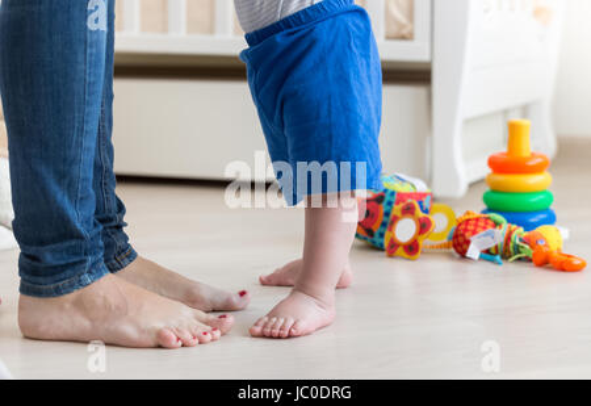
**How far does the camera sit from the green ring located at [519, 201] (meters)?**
2.101 m

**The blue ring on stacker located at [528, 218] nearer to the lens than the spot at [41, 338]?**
No

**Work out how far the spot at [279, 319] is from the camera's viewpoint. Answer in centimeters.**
165.6 cm

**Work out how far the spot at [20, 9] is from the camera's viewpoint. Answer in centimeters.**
153.0 cm

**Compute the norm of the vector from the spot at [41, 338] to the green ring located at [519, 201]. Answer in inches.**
33.2 in

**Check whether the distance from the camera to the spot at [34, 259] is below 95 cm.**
No

